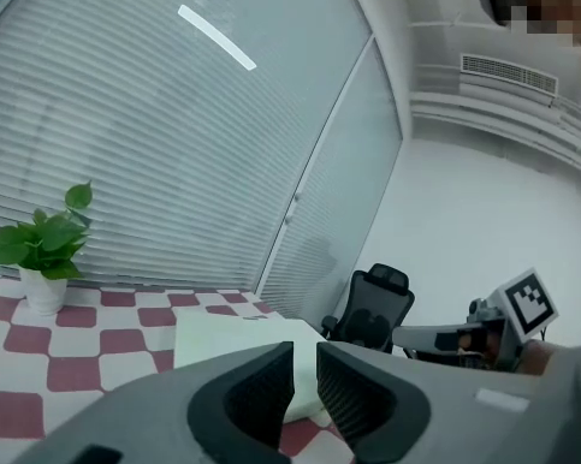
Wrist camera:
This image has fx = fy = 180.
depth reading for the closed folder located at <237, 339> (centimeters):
31
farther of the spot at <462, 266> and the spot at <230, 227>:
spot at <462, 266>
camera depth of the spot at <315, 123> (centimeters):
75
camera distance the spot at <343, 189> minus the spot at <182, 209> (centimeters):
57
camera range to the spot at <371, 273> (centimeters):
129
